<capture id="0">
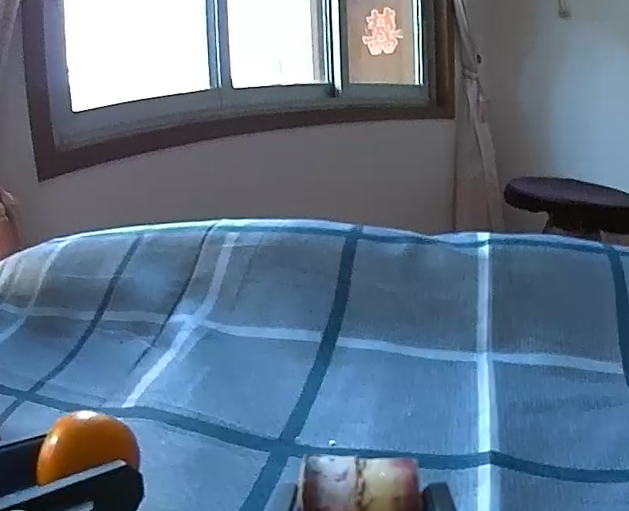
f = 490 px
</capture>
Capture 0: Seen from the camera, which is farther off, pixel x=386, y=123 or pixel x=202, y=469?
Given pixel x=386, y=123 and pixel x=202, y=469, the farther one from the lens is pixel x=386, y=123.
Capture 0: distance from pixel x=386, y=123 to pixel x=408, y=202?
The actual distance between pixel x=386, y=123 and pixel x=408, y=202 is close to 0.39 meters.
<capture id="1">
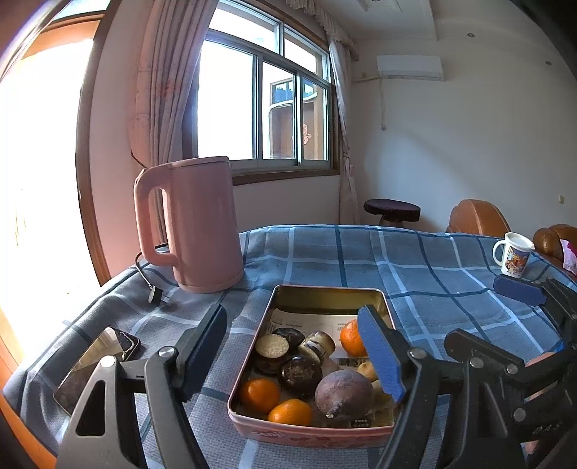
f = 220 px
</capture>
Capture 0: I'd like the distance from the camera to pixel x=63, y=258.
The depth of pixel x=63, y=258 is 0.46 meters.
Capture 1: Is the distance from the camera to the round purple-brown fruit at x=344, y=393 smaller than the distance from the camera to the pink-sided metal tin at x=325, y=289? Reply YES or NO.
YES
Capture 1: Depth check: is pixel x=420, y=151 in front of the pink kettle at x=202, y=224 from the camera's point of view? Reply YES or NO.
NO
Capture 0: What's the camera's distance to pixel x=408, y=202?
Seen from the camera, pixel x=408, y=202 lies at a depth of 2.20 meters.
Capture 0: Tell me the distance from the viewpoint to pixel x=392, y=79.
Along the camera's viewing axis, pixel x=392, y=79 is 2.19 meters out.
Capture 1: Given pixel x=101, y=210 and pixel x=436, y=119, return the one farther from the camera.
Of pixel x=101, y=210 and pixel x=436, y=119, the one with the larger depth is pixel x=436, y=119.
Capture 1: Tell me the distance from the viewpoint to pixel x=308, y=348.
Pixel x=308, y=348 appears at a camera distance of 0.21 meters.
